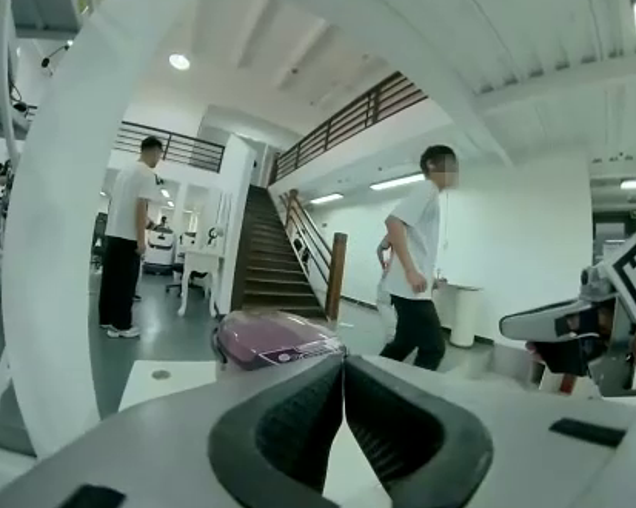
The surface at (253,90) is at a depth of 6299 millimetres.
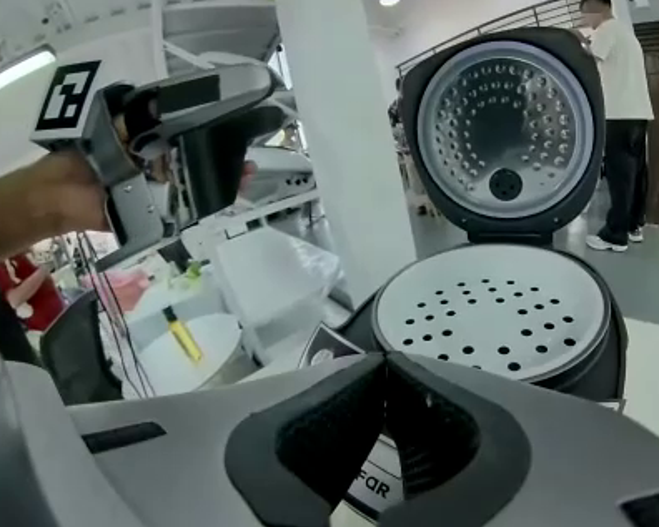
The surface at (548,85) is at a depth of 170 millimetres.
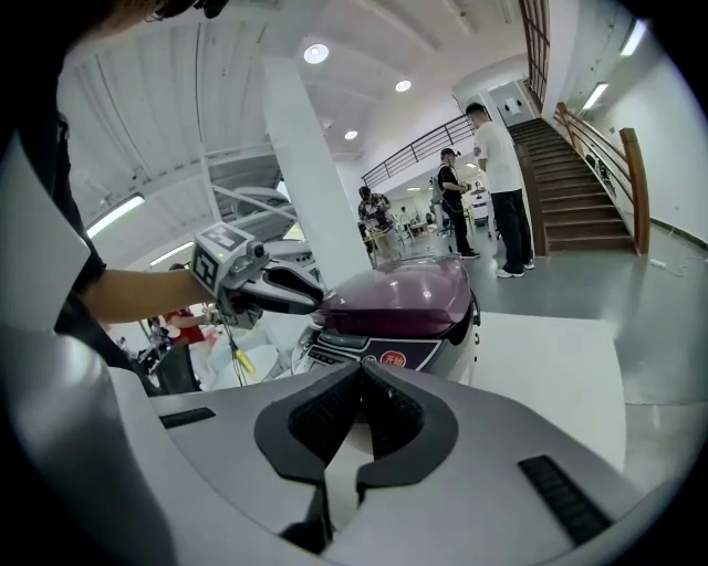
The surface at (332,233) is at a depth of 904 millimetres.
